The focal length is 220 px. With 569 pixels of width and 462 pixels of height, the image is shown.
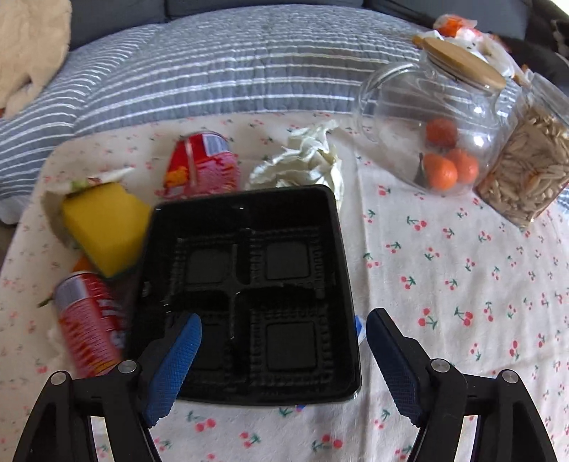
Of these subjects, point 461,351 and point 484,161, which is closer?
point 461,351

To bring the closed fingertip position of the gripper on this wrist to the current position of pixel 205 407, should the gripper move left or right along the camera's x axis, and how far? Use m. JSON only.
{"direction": "left", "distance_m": 0.051}

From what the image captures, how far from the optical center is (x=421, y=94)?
0.156 meters

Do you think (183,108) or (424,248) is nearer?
(424,248)

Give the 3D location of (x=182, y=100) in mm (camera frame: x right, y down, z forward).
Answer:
(-125, -167, 257)

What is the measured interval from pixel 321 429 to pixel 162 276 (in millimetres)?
130

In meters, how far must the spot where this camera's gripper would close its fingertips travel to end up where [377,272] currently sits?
0.077

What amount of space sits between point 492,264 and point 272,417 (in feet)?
0.688

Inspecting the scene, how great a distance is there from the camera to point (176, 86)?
0.255 m

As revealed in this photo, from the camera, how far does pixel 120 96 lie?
0.261 m

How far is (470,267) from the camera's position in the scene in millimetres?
165

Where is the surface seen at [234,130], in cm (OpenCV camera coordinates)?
(-5.3, -11.5, 25.0)

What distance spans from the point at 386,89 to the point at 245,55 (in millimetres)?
193

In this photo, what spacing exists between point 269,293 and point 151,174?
0.635ft

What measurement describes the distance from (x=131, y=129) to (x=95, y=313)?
26.4cm

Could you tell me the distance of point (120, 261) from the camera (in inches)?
5.68

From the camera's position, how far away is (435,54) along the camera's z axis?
0.435ft

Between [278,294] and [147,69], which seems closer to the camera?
[278,294]

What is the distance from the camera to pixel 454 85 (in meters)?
0.135

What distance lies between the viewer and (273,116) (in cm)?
25.8

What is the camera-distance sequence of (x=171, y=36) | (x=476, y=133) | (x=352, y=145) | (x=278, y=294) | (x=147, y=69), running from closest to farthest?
1. (x=278, y=294)
2. (x=476, y=133)
3. (x=352, y=145)
4. (x=147, y=69)
5. (x=171, y=36)

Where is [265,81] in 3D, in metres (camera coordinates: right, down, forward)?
(-0.022, -0.179, 0.247)

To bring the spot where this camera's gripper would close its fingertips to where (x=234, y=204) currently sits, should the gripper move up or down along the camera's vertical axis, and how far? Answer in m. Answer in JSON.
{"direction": "up", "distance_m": 0.054}

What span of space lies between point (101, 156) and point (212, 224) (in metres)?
0.246

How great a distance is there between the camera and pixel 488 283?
15.4 centimetres

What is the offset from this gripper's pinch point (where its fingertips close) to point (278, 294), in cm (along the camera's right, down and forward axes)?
(-0.4, -1.0, -1.5)

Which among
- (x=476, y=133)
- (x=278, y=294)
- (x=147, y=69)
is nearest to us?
(x=278, y=294)
